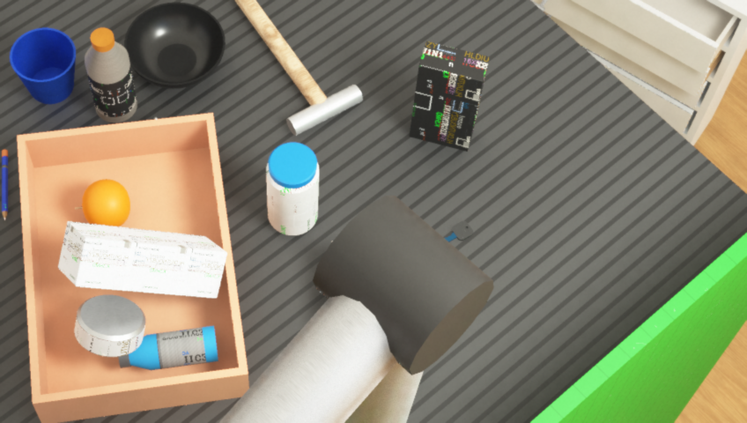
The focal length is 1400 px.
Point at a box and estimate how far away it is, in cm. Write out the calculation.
Location: (141, 260)
Edge pixels: (60, 252), (222, 270)
Apparent span = √((222 - 60)² + (270 - 252)²) = 163 px
True span ≈ 20.2 cm
Depth = focal length × true span / apparent span = 1400 × 20.2 / 163 = 173.5 cm
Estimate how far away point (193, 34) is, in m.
2.019
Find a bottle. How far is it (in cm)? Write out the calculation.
Location: (173, 349)
Edge pixels: (120, 356), (215, 343)
Apparent span = √((215 - 120)² + (356 - 343)²) = 96 px
True span ≈ 12.0 cm
Depth = focal length × true span / apparent span = 1400 × 12.0 / 96 = 175.0 cm
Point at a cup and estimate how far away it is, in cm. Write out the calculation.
Location: (45, 63)
Edge pixels: (42, 28), (42, 102)
Apparent span = 102 - 28 = 74 px
True span ≈ 10.2 cm
Depth = focal length × true span / apparent span = 1400 × 10.2 / 74 = 193.0 cm
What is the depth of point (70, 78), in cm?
192.9
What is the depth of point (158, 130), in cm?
188.0
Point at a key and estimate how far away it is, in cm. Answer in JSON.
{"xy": [460, 232], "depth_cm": 189.6}
